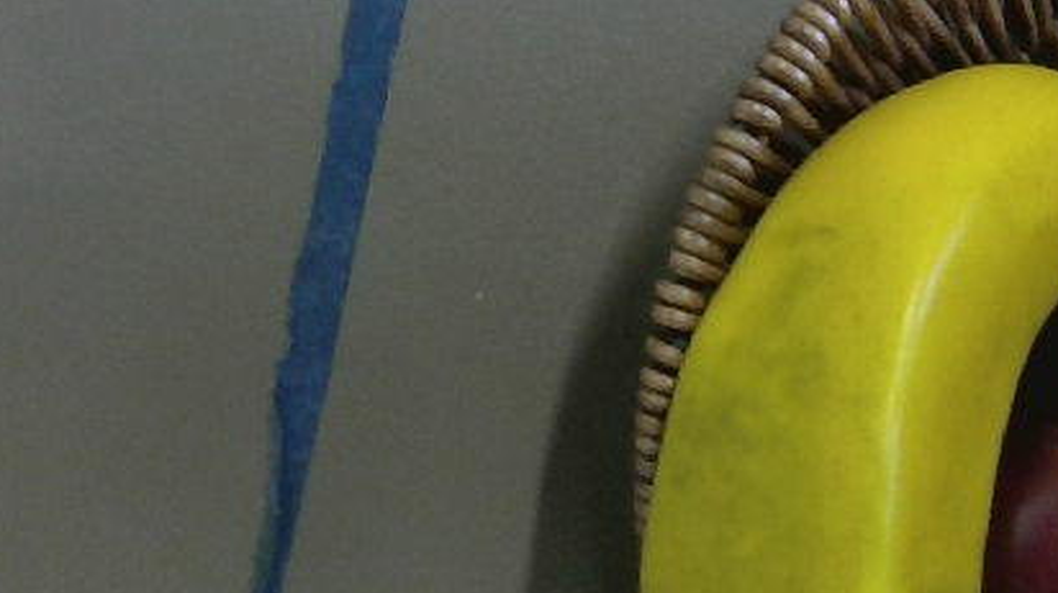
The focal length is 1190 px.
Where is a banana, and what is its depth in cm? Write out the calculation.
Location: (861, 342)
Edge pixels: (685, 371), (994, 474)
Apparent span = √((994 − 685)² + (474 − 371)²) = 326 px
True span ≈ 4.2 cm
Distance from the camera = focal length × true span / apparent span = 1190 × 4.2 / 326 = 15.3 cm
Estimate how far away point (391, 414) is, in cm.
21.7
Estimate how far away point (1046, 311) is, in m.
0.168
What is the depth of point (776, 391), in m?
0.154
